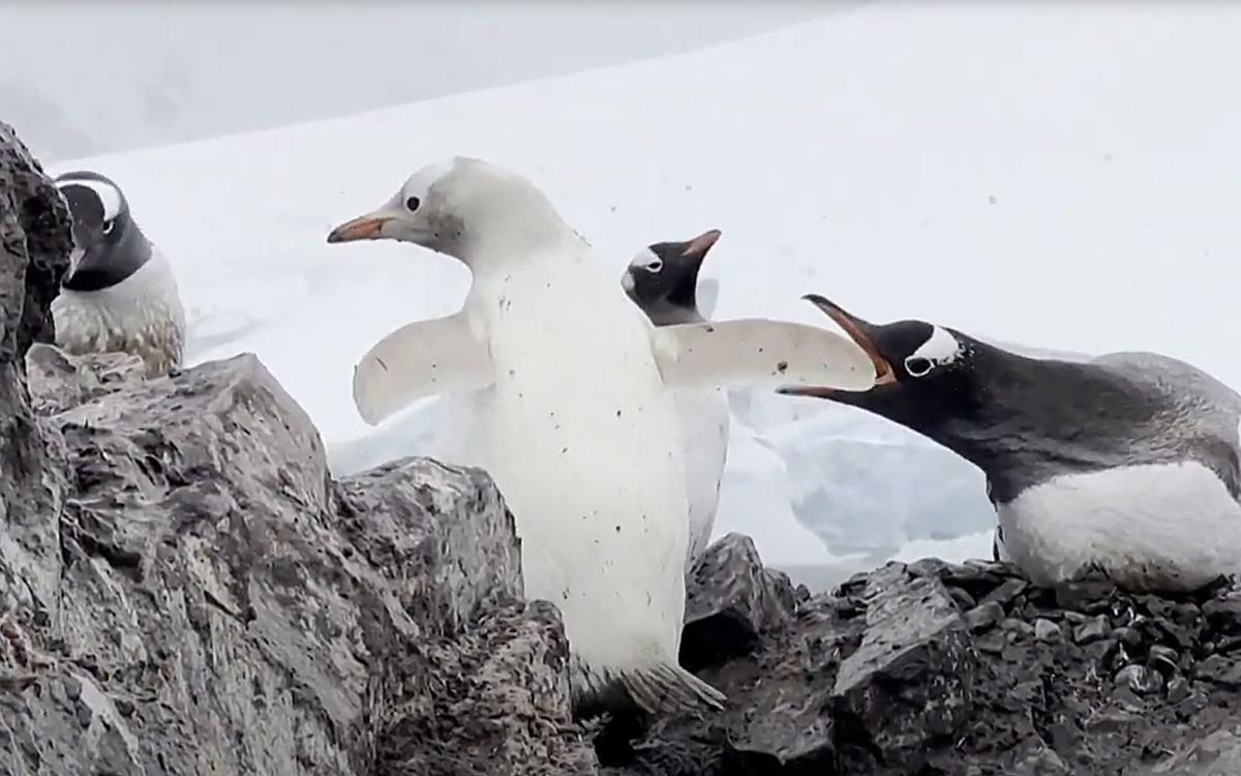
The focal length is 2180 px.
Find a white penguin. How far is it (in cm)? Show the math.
Position in the image: (576, 415)
Edges: (452, 161), (715, 703)
Size in the image = sqrt((715 - 452)^2 + (703 - 161)^2) = 602 px
True size: about 67.2 cm
Depth = focal length * true size / size in the image = 2180 * 67.2 / 602 = 243.3 cm
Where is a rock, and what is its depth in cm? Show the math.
Position in the image: (731, 603)
Edges: (695, 670), (757, 550)
Size in the image = sqrt((757 - 695)^2 + (670 - 550)^2) = 135 px
True size: about 15.5 cm
Depth = focal length * true size / size in the image = 2180 * 15.5 / 135 = 250.3 cm
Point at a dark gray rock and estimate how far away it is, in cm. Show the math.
Position in the image: (907, 666)
Edges: (902, 567), (902, 764)
Size in the image = 764 - 567 = 197 px
True size: about 19.6 cm
Depth = focal length * true size / size in the image = 2180 * 19.6 / 197 = 216.9 cm
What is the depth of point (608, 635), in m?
2.29
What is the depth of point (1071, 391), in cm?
272.2
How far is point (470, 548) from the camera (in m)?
1.96
